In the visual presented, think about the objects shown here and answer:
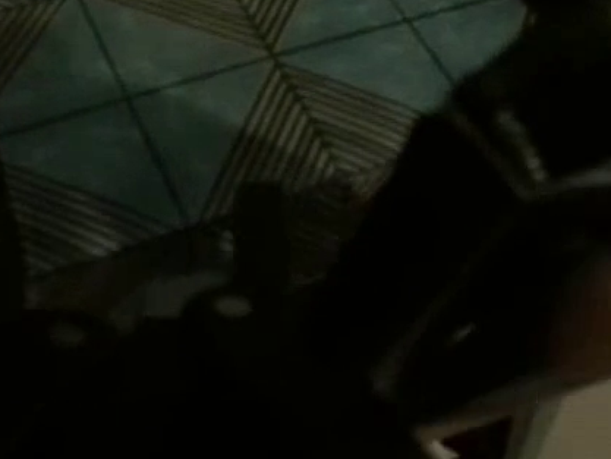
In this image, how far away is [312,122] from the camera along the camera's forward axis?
0.190m

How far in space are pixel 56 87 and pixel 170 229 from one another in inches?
1.52

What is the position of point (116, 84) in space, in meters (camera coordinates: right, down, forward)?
(-0.035, -0.027, 0.194)

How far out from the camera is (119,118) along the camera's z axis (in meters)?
0.189

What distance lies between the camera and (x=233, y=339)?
11.9 centimetres

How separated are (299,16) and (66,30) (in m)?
0.045

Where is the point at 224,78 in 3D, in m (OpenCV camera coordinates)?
(-0.015, -0.028, 0.194)

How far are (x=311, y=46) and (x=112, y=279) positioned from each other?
58mm

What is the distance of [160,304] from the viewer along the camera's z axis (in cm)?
19.0

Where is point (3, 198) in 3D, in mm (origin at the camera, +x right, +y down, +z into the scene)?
(-51, -5, 179)

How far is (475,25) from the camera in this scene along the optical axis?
0.673ft

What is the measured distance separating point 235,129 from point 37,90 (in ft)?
0.125

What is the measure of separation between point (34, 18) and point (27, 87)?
0.056ft

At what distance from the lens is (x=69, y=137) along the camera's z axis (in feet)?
0.615

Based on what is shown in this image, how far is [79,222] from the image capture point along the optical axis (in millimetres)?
178

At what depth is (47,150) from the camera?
0.186 metres

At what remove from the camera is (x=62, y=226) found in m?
0.178
